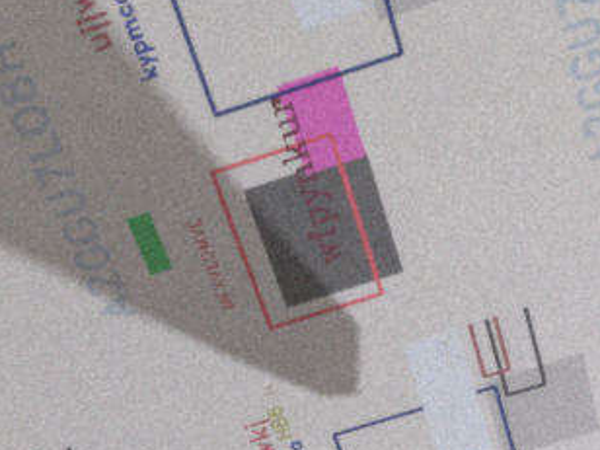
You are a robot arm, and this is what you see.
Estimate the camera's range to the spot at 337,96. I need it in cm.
14.4 centimetres
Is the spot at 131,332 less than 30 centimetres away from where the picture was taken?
Yep
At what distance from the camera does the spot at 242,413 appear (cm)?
16.5 centimetres
